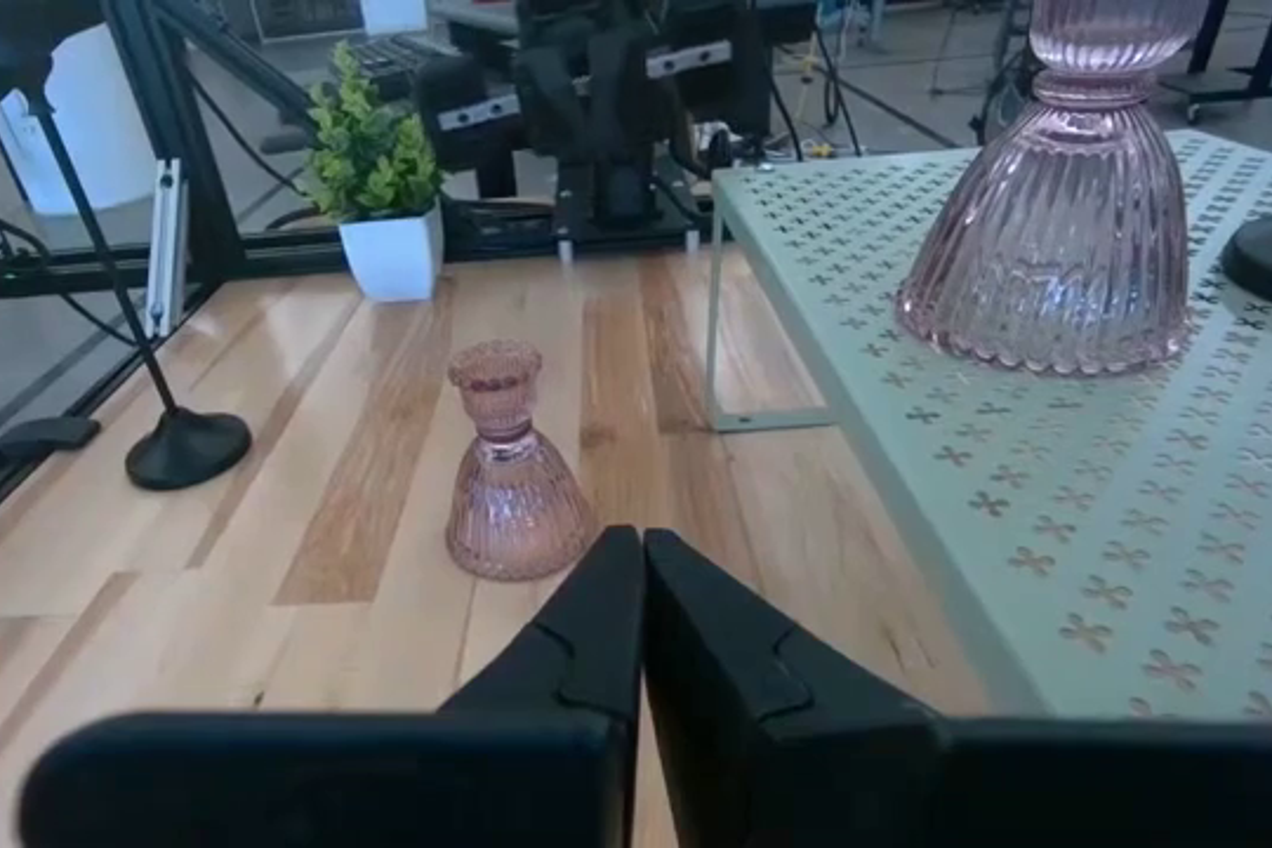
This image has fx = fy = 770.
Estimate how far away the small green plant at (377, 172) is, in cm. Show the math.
Actual span ≈ 9.8 cm
Edge pixels: (316, 109), (418, 214)
Span in the image = √((418 - 316)² + (214 - 109)²) = 146 px
Depth = focal length · actual span / span in the image = 770 · 9.8 / 146 = 51.7 cm
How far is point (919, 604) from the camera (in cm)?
30.3
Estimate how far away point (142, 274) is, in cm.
66.7
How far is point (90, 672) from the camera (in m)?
0.31
